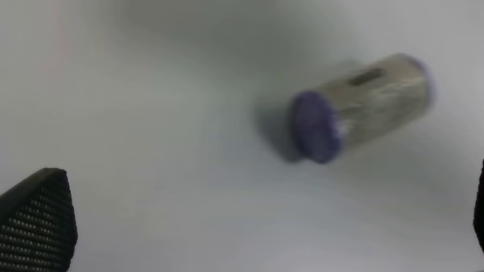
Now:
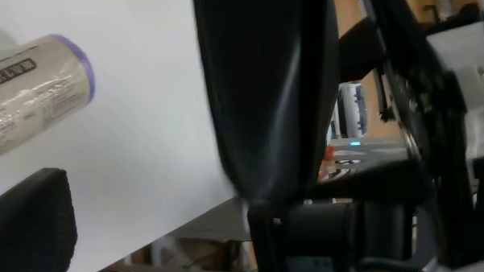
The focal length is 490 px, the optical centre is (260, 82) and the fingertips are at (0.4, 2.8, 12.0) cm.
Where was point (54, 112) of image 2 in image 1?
[400, 110]
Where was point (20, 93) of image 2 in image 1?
[372, 92]
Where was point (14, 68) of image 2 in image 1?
[366, 74]
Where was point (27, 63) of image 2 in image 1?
[377, 71]
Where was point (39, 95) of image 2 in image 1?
[387, 94]
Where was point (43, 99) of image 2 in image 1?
[390, 97]
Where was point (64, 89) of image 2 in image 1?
[406, 91]
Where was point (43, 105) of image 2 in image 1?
[392, 102]
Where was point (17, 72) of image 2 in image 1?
[368, 77]
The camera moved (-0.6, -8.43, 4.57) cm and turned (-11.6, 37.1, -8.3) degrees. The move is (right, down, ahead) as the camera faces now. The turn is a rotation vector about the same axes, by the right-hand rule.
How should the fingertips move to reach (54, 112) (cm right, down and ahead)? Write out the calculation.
In image 1: (400, 110)
Lens distortion: small
Corrected for the turn = (400, 110) rotated by (11.6, -37.1, 8.3) degrees = (72, 2)
Shift in y = 2 - 112 = -110 px
Pixels from centre = 2 - 82 = -80 px
Depth = (focal length · move down - pixels from centre · move ahead) / shift = (490 · (-8.43) - (-80) · 4.57) / (-110) = (-4130.7 - (-365.6)) / (-110) = -3765.1 / (-110) = 34.2 cm
Right of the camera ≈ -14.2 cm
Down from the camera ≈ 2.0 cm
From the fingertips = (right, down, depth) - fingertips = (-14.2, 2.0, 34.2) - (0.4, 2.8, 12.0) = (-14.6, -0.8, 22.2) cm
Between the fingers? no
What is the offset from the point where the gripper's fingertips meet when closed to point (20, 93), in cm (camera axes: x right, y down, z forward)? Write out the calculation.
In image 1: (372, 92)
Lens distortion: small
Corrected for the turn = (372, 92) rotated by (11.6, -37.1, 8.3) degrees = (44, -22)
Shift in y = -22 - 93 = -115 px
Pixels from centre = -22 - 82 = -104 px
Depth = (focal length · move down - pixels from centre · move ahead) / shift = (490 · (-8.43) - (-104) · 4.57) / (-115) = (-4130.7 - (-475.28)) / (-115) = -3655.42 / (-115) = 31.8 cm
Right of the camera ≈ -15.4 cm
Down from the camera ≈ 0.7 cm
From the fingertips = (right, down, depth) - fingertips = (-15.4, 0.7, 31.8) - (0.4, 2.8, 12.0) = (-15.8, -2.1, 19.8) cm
Between the fingers? no
